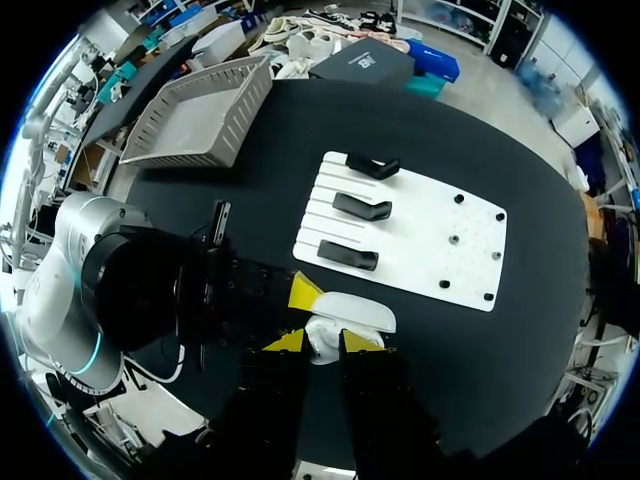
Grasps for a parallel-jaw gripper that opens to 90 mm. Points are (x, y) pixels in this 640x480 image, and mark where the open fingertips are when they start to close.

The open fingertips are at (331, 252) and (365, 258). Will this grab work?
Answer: No

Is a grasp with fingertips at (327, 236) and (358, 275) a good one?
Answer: No

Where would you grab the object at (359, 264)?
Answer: [[342, 273], [352, 240]]

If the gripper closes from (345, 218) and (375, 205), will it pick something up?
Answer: No

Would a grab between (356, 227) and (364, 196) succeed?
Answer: Yes

